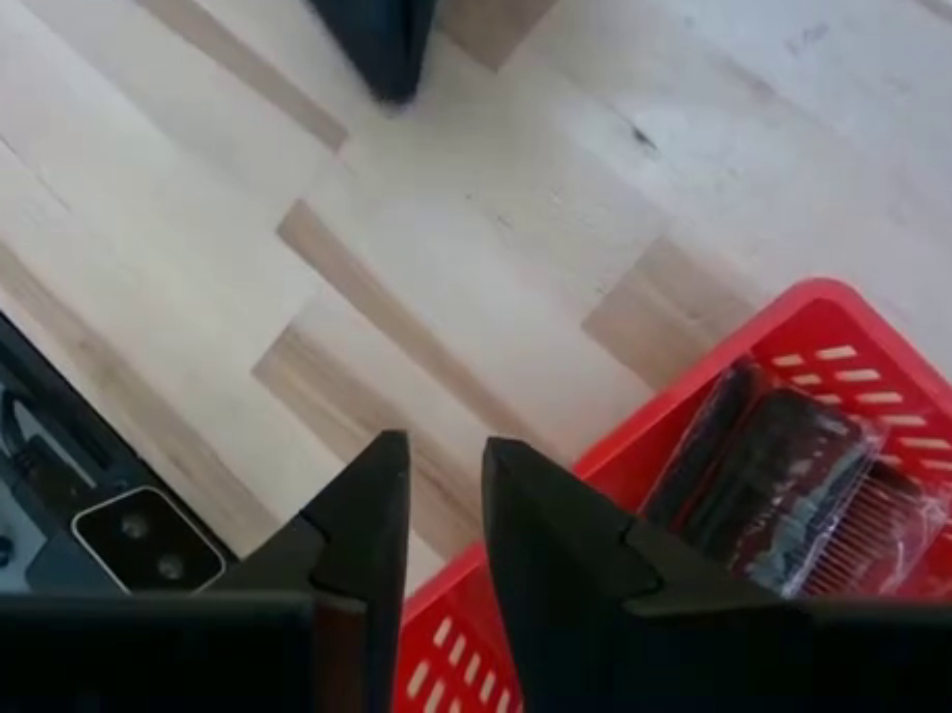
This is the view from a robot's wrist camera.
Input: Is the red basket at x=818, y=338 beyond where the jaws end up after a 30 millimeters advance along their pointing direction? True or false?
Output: True
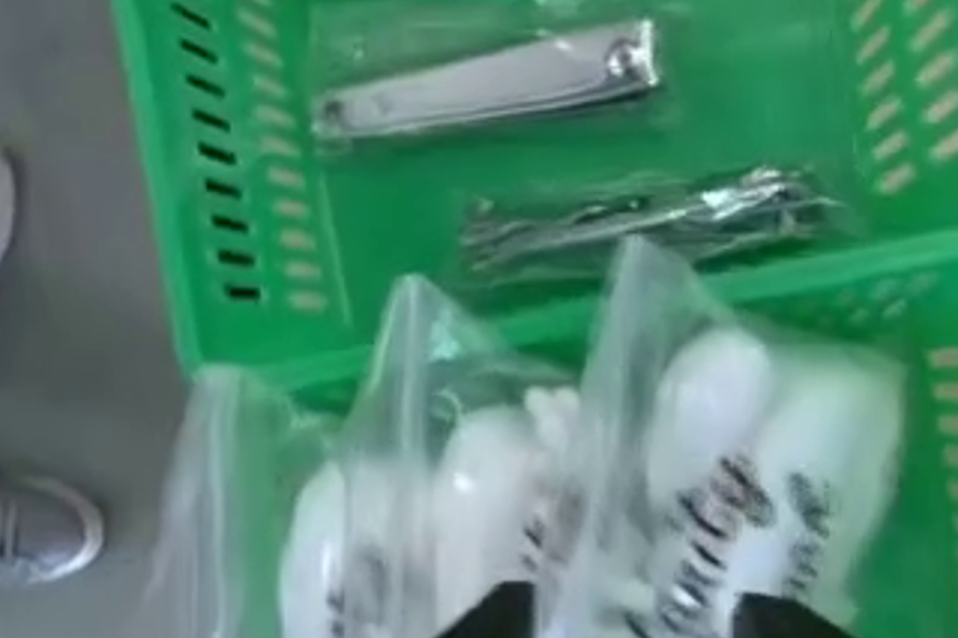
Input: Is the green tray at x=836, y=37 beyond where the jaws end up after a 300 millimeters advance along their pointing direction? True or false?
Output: False
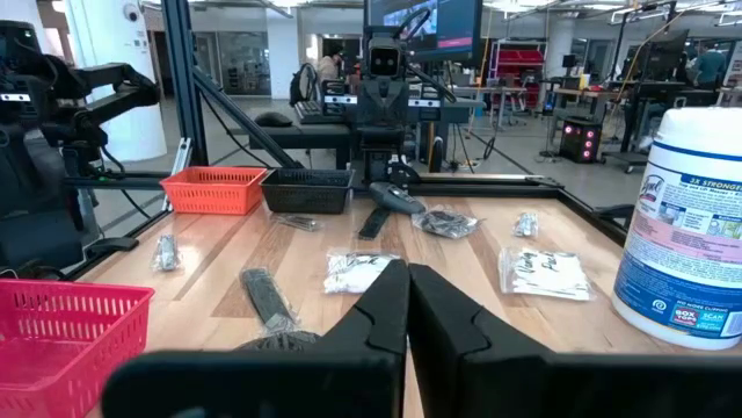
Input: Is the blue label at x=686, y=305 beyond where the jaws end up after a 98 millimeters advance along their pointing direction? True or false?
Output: True
